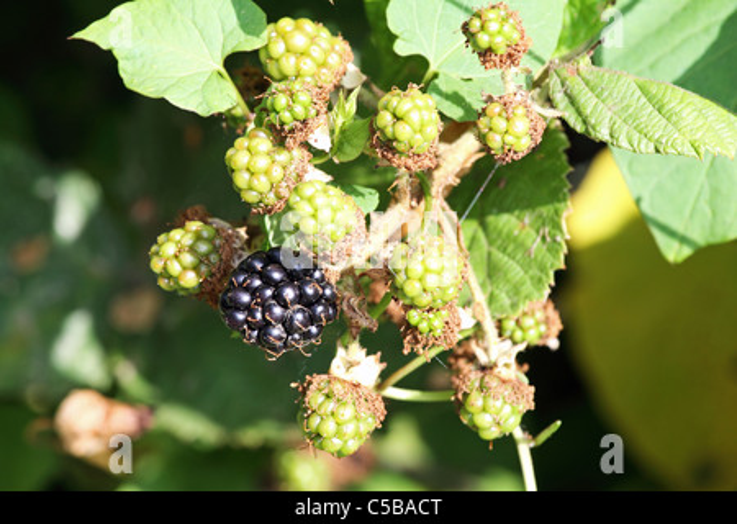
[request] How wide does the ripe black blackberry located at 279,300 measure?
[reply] Around 1.8 cm
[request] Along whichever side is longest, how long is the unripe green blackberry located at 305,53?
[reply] Around 1.3 cm
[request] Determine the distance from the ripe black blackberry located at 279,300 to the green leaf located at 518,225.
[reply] Around 5.4 cm
